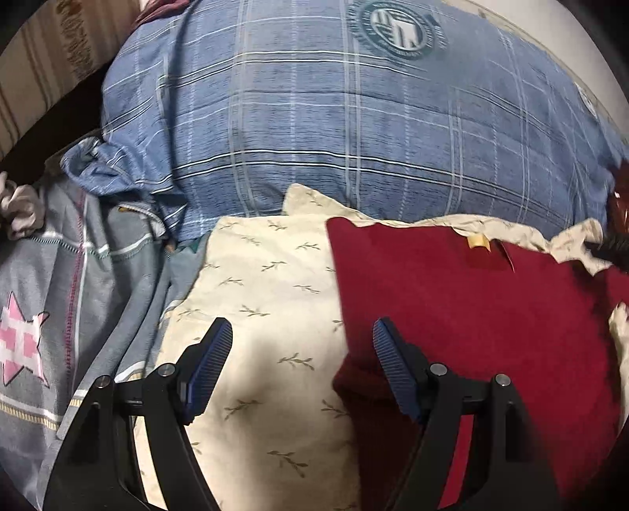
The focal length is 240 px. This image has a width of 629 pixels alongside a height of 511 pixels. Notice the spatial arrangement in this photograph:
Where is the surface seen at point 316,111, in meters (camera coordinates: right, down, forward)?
(0.017, -0.186, 0.270)

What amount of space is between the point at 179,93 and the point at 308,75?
0.645 feet

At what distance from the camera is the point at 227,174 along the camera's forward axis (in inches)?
11.79

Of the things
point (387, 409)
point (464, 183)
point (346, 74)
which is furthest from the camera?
point (464, 183)

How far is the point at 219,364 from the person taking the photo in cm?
9.1

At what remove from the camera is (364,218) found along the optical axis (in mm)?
298

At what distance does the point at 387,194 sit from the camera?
29.7 centimetres

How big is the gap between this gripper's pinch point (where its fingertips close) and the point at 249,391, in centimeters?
6.7

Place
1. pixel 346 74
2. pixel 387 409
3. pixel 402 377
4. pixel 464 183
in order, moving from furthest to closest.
pixel 464 183 → pixel 346 74 → pixel 387 409 → pixel 402 377

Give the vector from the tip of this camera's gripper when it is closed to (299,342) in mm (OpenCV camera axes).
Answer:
(-2, 27, 38)

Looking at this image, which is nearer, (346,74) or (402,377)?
(402,377)

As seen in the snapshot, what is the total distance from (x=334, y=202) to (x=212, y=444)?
10.86 inches

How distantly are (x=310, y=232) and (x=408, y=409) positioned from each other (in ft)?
0.774

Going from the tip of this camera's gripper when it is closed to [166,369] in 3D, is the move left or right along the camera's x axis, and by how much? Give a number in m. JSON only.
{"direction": "left", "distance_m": 0.049}

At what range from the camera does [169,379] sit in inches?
2.59

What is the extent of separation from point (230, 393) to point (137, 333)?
127mm

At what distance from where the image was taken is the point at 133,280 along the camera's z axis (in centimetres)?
24.0

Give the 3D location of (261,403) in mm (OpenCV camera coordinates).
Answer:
(-28, 97, 137)

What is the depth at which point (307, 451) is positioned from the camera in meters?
0.109

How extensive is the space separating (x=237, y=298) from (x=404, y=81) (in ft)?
1.119

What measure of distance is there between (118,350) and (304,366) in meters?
0.175

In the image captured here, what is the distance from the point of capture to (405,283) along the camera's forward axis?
0.202 m

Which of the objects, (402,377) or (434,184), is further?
(434,184)

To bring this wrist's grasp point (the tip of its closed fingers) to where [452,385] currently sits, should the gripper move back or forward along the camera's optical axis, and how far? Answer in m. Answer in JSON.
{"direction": "back", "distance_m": 0.069}

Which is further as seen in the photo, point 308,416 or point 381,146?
point 381,146

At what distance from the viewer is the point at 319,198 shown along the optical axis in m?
0.291

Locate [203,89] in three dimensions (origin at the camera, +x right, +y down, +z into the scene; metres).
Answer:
(-0.144, -0.244, 0.268)
